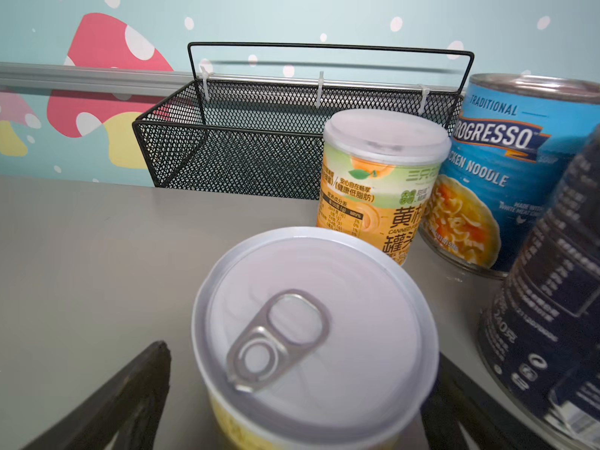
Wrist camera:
Which is the more distant of the surface at [533, 305] and the surface at [163, 49]? Tell me briefly. Answer: Farther: the surface at [163, 49]
Distance of the surface at [333, 125] from the lens (cm)? Roughly is fine. Tell me briefly. Answer: 16 cm.
Is it the case that the surface at [66, 36] lies farther from the camera than the surface at [71, 106]? Answer: No
How far is the surface at [169, 77] to the surface at [11, 367] (cm)? Roughly is fine. Tell me briefly. Answer: roughly 36 cm
